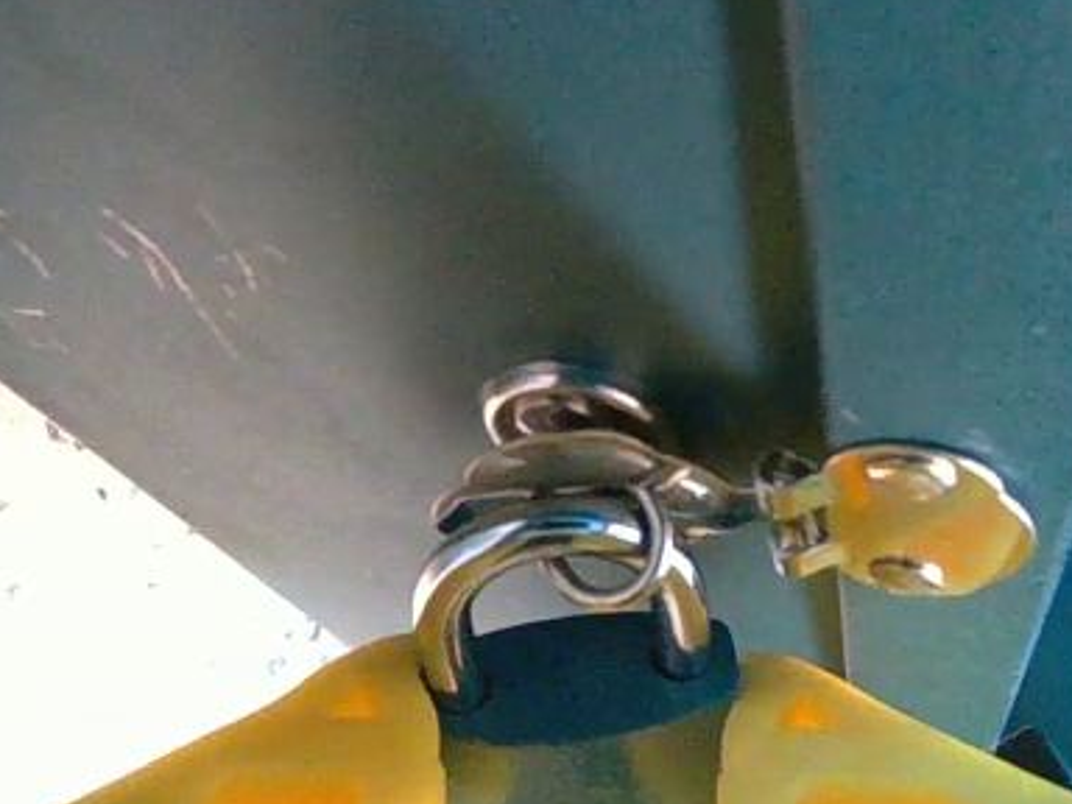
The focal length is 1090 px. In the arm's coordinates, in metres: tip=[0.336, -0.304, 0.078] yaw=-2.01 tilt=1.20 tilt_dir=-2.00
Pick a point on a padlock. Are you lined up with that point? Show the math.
Padlock: at (582, 724)
Where the gripper would land if lowered vertically: (26, 541)
Offset right in the image ≈ -0.011 m, after correcting for the viewing angle (in raw pixels, the point is right of the landing spot)
Offset up in the image ≈ 0.012 m, after correcting for the viewing angle (in raw pixels, the point is below the landing spot)
Image right, in the arm's axes = (cos(yaw), sin(yaw)) = (cos(-2.01), sin(-2.01)) = (-0.425, -0.905)
Image up, in the arm's axes = (-sin(yaw), cos(yaw)) = (0.905, -0.425)
Move = offset right · image right + offset up · image up = -0.011 · (-0.425, -0.905) + 0.012 · (0.905, -0.425) = (0.016, 0.005) m
Target = tip + move = (0.336, -0.304) + (0.016, 0.005) = (0.352, -0.299) m
Length of the move = √(0.016² + 0.005²) = 0.017 m
Lined up (within 0.02 m)? 0.017 < 0.02, so yes
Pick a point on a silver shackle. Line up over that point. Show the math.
Silver shackle: at (593, 523)
Where the gripper would land if lowered vertically: (26, 541)
Offset right in the image ≈ -0.008 m, after correcting for the viewing angle (in raw pixels, the point is right of the landing spot)
Offset up in the image ≈ 0.027 m
Image right, in the arm's axes = (cos(yaw), sin(yaw)) = (cos(-2.01), sin(-2.01)) = (-0.425, -0.905)
Image up, in the arm's axes = (-sin(yaw), cos(yaw)) = (0.905, -0.425)
Move = offset right · image right + offset up · image up = -0.008 · (-0.425, -0.905) + 0.027 · (0.905, -0.425) = (0.028, -0.004) m
Target = tip + move = (0.336, -0.304) + (0.028, -0.004) = (0.364, -0.308) m
Length of the move = √(0.028² + (-0.004)²) = 0.028 m
Lined up to begin with (within 0.02 m)? 0.028 ≥ 0.02, so no
